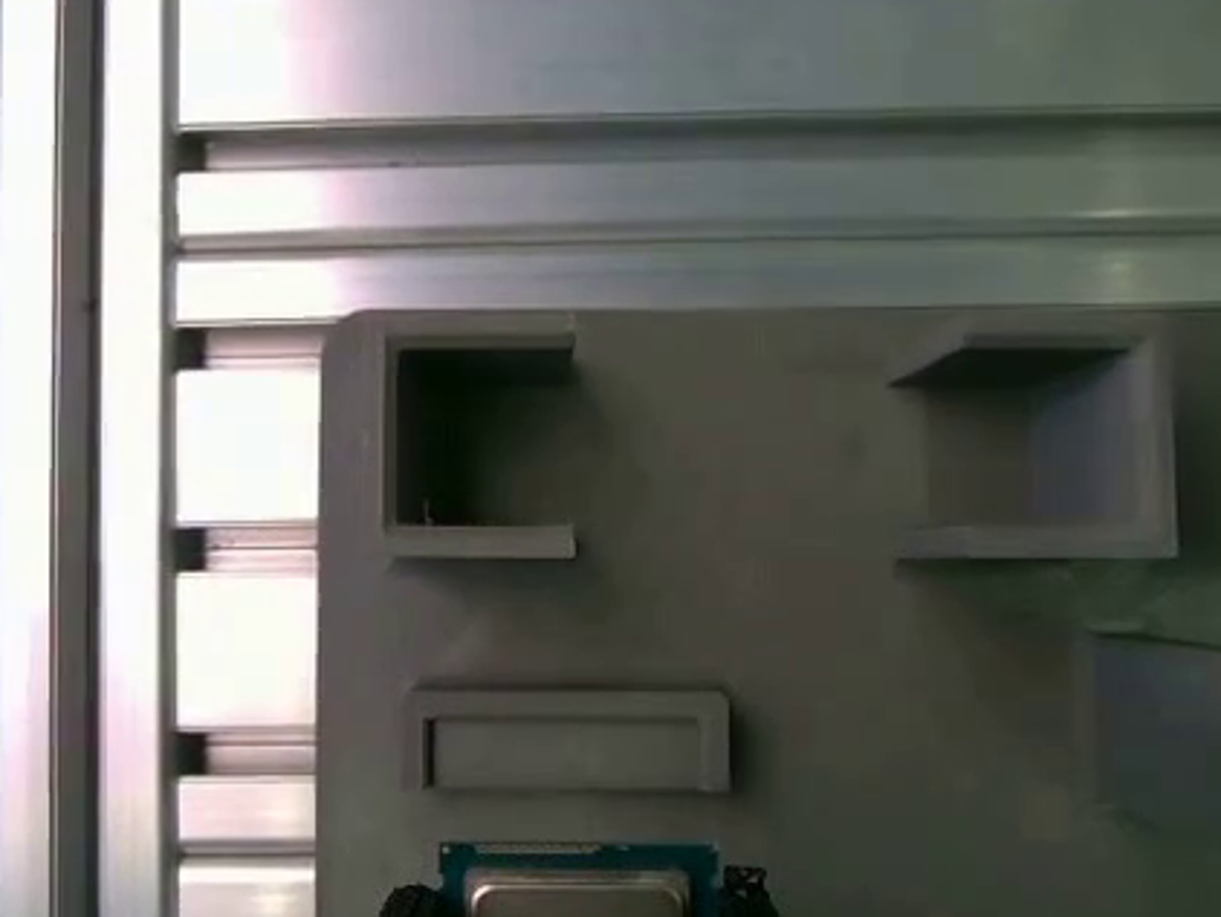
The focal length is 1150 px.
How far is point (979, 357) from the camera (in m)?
0.189
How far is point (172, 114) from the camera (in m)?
0.231
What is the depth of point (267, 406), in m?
0.227
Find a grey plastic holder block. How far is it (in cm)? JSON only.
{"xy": [475, 741], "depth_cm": 20.6}
